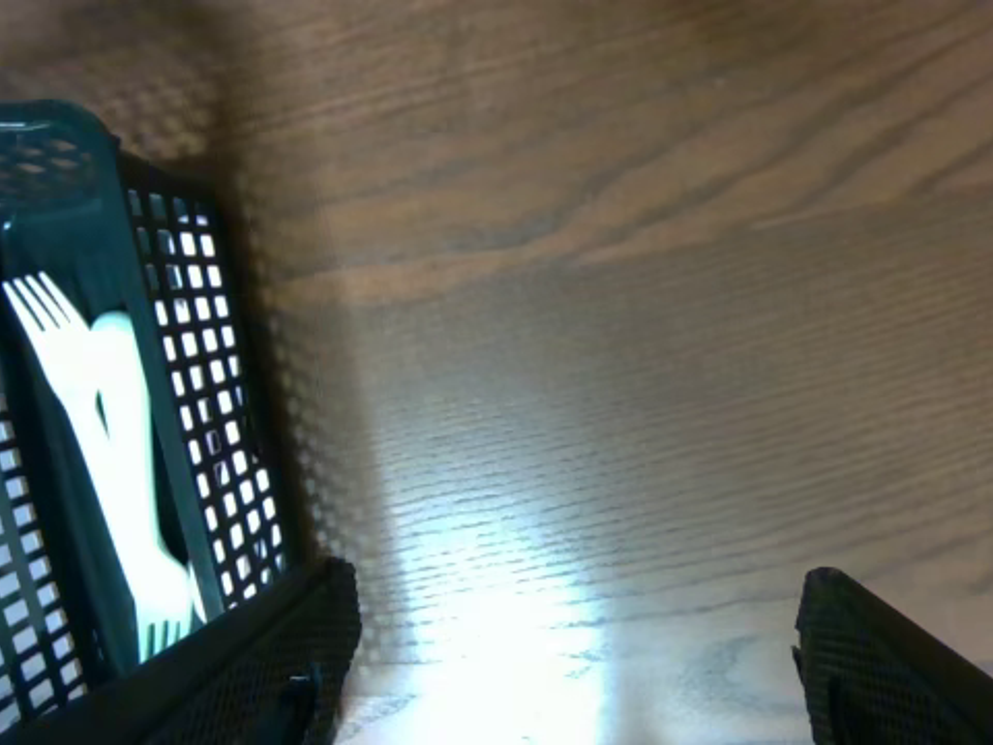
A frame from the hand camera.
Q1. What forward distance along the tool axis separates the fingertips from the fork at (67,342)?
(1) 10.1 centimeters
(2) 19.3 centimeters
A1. 2

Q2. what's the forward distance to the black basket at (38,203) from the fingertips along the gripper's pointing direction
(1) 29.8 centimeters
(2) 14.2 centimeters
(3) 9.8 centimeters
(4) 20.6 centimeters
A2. 4

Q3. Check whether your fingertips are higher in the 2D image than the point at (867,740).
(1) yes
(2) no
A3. 1

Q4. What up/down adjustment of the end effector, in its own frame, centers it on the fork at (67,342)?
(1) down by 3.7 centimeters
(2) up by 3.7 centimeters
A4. 1

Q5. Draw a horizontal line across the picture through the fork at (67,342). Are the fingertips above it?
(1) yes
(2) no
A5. 2

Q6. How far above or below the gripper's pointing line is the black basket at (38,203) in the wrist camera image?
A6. up by 1.9 centimeters

